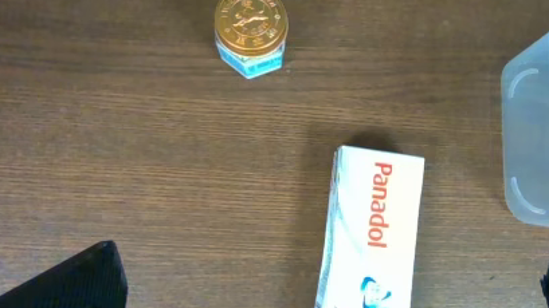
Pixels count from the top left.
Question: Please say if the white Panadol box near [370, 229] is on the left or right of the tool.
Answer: right

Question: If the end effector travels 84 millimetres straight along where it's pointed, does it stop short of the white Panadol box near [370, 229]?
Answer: yes

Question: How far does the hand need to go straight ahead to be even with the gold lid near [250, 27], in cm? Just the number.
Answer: 16.3

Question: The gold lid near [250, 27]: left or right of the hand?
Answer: left

